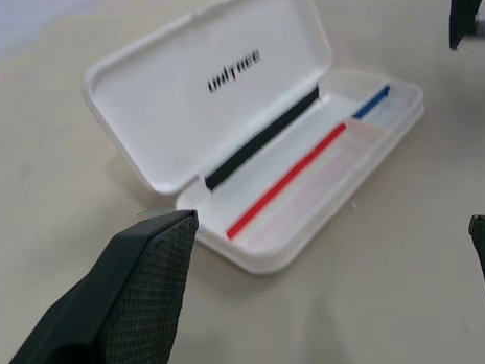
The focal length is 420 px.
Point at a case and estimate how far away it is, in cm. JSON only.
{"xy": [226, 107], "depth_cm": 26.8}
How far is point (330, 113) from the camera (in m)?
0.308
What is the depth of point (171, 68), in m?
0.235
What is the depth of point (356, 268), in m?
0.212
